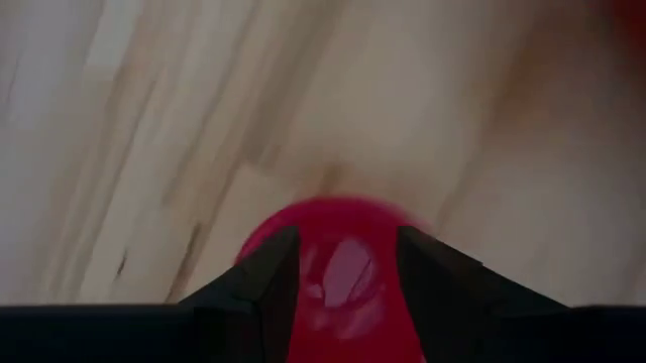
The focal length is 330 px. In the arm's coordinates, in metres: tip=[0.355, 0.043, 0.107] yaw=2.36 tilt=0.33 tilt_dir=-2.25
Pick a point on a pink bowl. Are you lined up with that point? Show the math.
Pink bowl: at (343, 256)
Going straight down, the gripper lands at: (348, 215)
Offset right in the picture: about -0.003 m
Offset up in the picture: about -0.025 m
Picture right, in the arm's axes = (cos(yaw), sin(yaw)) = (cos(2.36), sin(2.36)) = (-0.710, 0.704)
Picture up, in the arm's axes = (-sin(yaw), cos(yaw)) = (-0.704, -0.710)
Move = offset right * picture right + offset up * picture up = -0.003 * (-0.710, 0.704) + (-0.025) * (-0.704, -0.710) = (0.020, 0.016) m
Target = tip + move = (0.355, 0.043) + (0.020, 0.016) = (0.375, 0.059) m
Length of the move = sqrt(0.020^2 + 0.016^2) = 0.026 m
Lined up (within 0.02 m)? 0.026 >= 0.02, so no
